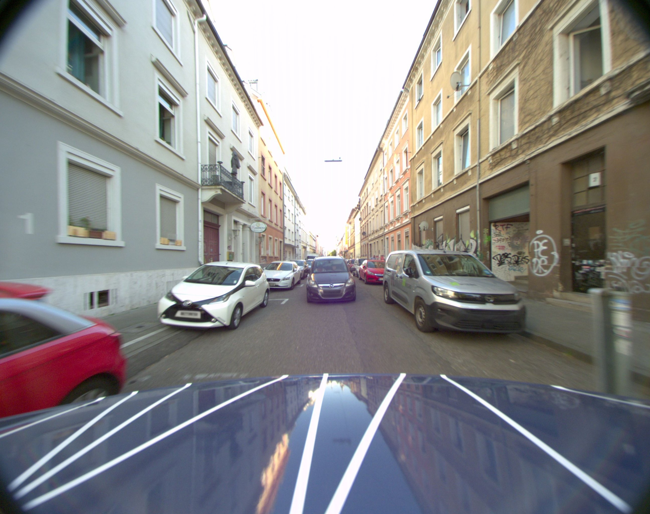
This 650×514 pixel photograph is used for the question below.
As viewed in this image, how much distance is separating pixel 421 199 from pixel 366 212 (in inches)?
977

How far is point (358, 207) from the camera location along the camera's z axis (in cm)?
5363

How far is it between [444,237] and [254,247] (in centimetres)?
1256

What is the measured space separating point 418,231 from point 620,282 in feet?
38.0

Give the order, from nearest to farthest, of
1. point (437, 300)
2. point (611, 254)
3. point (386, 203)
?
point (437, 300), point (611, 254), point (386, 203)

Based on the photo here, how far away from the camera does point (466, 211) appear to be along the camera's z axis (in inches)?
413

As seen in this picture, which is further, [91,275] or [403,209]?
[403,209]

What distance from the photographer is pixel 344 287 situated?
7.60 m

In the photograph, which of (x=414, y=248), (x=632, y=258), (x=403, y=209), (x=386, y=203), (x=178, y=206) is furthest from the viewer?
(x=386, y=203)

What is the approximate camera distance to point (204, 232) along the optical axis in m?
11.0

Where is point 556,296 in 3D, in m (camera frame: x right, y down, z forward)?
(6.30, 0.99, 6.25)

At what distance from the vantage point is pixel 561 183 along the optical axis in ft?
20.1

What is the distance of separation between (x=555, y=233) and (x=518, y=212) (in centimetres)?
181

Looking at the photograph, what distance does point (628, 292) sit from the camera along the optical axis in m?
4.71

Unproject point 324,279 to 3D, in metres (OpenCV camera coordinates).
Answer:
(-0.05, 0.69, 8.00)

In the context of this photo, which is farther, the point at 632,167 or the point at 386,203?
the point at 386,203

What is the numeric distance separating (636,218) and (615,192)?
2.33 feet

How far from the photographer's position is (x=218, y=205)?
11522 mm

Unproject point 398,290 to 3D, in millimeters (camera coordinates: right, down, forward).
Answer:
(1977, 842, 6246)

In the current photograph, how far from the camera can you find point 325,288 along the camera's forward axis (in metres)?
7.28

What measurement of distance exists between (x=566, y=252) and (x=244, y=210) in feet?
49.2

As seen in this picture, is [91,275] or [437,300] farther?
[91,275]

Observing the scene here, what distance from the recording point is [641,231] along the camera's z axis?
4559 millimetres
